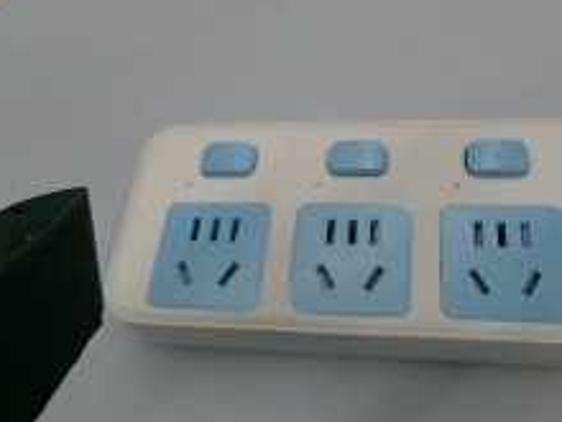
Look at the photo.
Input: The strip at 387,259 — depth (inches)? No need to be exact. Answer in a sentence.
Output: The distance from the camera to the strip at 387,259 is 6 inches.
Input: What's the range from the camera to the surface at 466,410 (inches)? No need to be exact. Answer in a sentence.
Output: The distance from the camera to the surface at 466,410 comes out to 6 inches.
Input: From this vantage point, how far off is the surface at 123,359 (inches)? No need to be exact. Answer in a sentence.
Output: As far as I can tell, the surface at 123,359 is 7 inches from the camera.
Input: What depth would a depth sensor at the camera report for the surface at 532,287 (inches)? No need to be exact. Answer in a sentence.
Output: Along the camera's viewing axis, the surface at 532,287 is 6 inches out.
